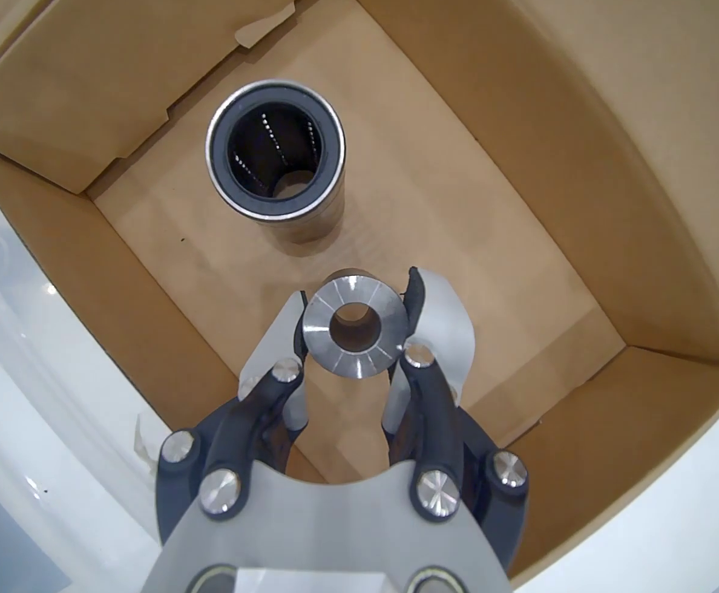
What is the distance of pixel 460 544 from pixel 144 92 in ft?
0.71

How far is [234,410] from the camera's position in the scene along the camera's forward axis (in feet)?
0.24

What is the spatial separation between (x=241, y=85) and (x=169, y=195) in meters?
0.07

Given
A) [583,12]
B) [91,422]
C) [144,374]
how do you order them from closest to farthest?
[583,12], [144,374], [91,422]

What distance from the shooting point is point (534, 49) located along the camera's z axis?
0.10 metres

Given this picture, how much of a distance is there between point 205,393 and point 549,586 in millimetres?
268

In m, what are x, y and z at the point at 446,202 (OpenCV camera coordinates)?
(0.047, -0.052, 0.160)

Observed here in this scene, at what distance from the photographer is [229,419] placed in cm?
7.1

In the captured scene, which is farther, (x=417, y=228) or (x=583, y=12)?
(x=417, y=228)

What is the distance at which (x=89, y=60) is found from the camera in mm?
111

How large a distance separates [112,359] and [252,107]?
10.9 cm

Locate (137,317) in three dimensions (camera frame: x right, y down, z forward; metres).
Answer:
(-0.109, 0.010, 0.133)

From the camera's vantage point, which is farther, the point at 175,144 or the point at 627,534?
the point at 627,534

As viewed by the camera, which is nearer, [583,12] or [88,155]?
[583,12]

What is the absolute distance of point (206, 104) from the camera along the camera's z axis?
15.5 cm

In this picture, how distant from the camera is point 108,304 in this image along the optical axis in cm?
12.2

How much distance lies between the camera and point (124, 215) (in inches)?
6.33

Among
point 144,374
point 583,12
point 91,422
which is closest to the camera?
point 583,12

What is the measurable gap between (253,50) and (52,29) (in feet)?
0.30

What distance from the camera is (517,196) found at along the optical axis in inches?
6.18

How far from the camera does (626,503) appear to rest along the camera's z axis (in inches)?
4.55

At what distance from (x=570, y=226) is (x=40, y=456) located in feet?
1.18

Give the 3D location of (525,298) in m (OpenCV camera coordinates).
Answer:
(0.093, 0.001, 0.165)
